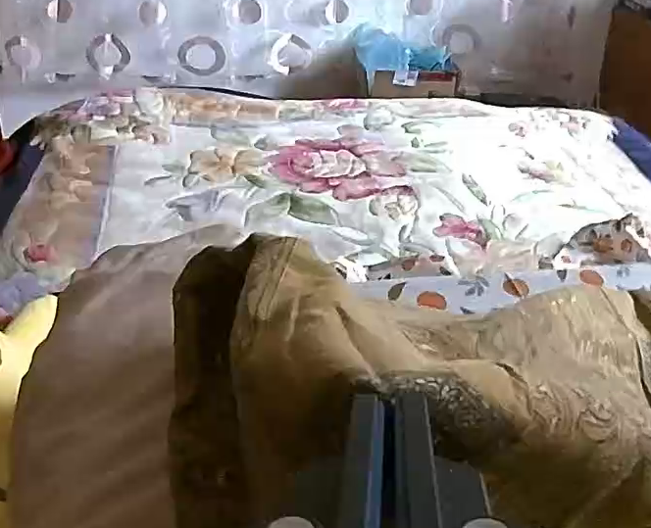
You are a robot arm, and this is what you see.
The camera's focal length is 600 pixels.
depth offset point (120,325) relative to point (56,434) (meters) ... 0.05
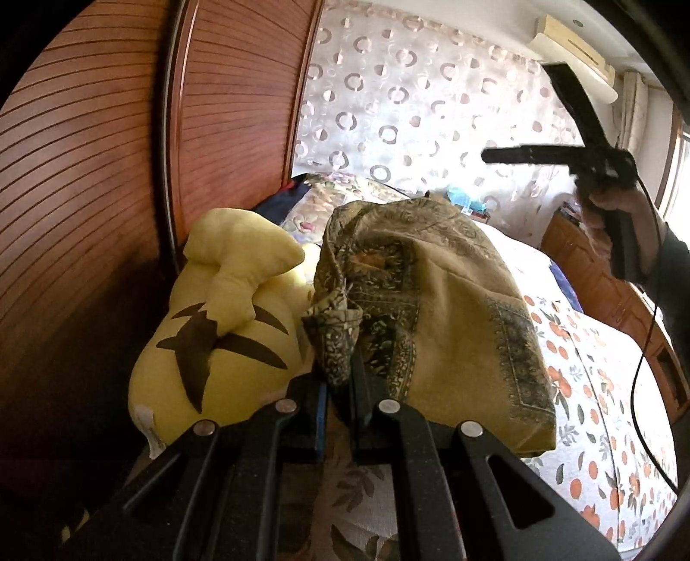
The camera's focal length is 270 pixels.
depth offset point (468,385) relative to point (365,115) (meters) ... -1.43
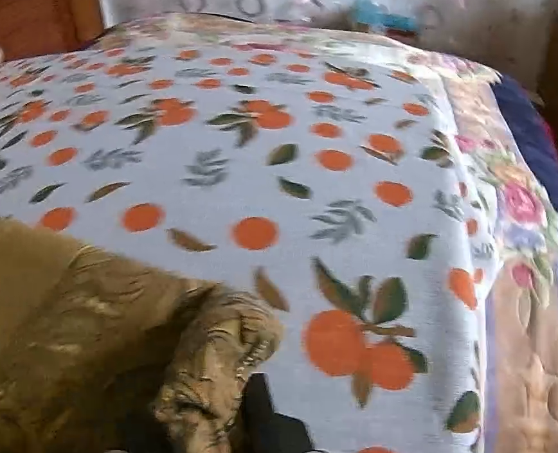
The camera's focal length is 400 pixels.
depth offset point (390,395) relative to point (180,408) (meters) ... 0.05
